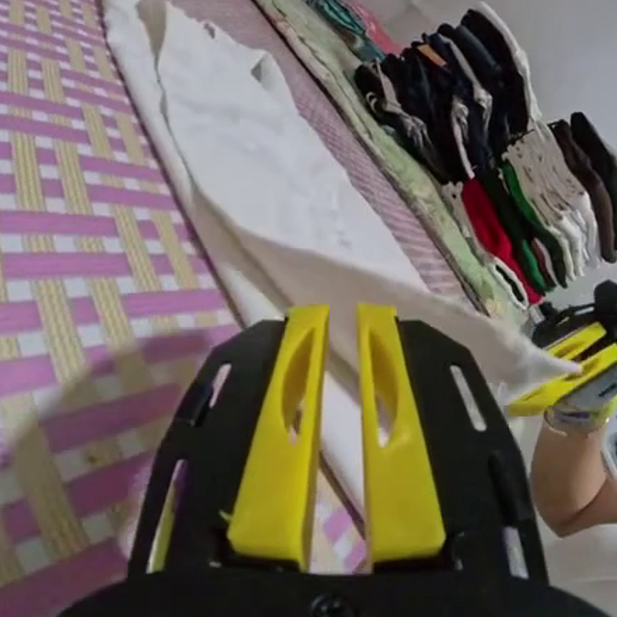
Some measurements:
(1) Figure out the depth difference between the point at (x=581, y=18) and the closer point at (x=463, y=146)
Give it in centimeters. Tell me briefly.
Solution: Roughly 39.2 cm farther from the camera.
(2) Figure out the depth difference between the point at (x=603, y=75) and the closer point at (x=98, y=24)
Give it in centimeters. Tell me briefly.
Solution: Roughly 109.4 cm farther from the camera.
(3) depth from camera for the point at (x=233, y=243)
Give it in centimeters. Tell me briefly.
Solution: 27.0 cm or so.
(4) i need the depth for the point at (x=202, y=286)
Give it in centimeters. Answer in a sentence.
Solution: It's roughly 23.9 cm from the lens.
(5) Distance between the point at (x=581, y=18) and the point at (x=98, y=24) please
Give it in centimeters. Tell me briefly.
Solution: Close to 230.6 cm.
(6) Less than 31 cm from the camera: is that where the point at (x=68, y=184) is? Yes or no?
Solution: Yes.
